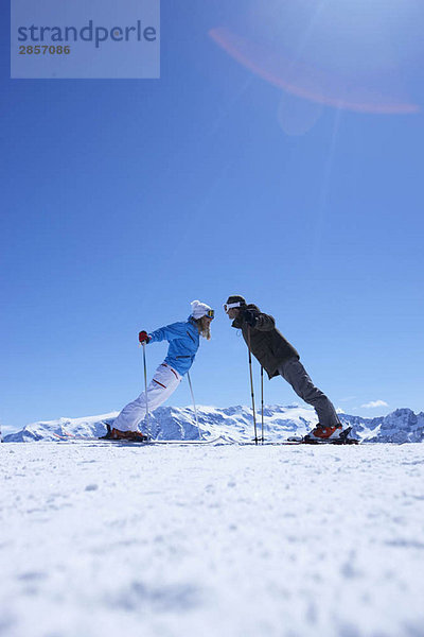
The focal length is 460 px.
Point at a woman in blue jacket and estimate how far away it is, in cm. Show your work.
Position in the image: (166, 369)
Endpoints: (119, 438), (206, 305)
Size in the image = √((206 - 119)² + (438 - 305)²) = 159 px
Real size ≈ 161.1 cm
Depth = focal length × real size / size in the image = 460 × 161.1 / 159 = 466.1 cm
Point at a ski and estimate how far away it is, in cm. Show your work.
Position in the image: (133, 443)
Endpoints: (58, 441), (222, 438)
Size in the image = √((222 - 58)² + (441 - 438)²) = 164 px
Real size ≈ 159.4 cm
Depth = focal length × real size / size in the image = 460 × 159.4 / 164 = 447.1 cm
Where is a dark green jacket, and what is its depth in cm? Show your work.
Position in the image: (265, 341)
Endpoints: (242, 308), (281, 362)
Size in the image = √((281 - 242)² + (362 - 308)²) = 67 px
Real size ≈ 63.7 cm
Depth = focal length × real size / size in the image = 460 × 63.7 / 67 = 437.3 cm
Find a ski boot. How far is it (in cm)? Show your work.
Position in the image: (123, 435)
Endpoints: (100, 436), (148, 438)
Size in the image = √((148 - 100)² + (438 - 436)²) = 48 px
Real size ≈ 48.6 cm
Depth = focal length × real size / size in the image = 460 × 48.6 / 48 = 465.8 cm
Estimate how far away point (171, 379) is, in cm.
458.7
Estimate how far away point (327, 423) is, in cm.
410.3
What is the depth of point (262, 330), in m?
4.37
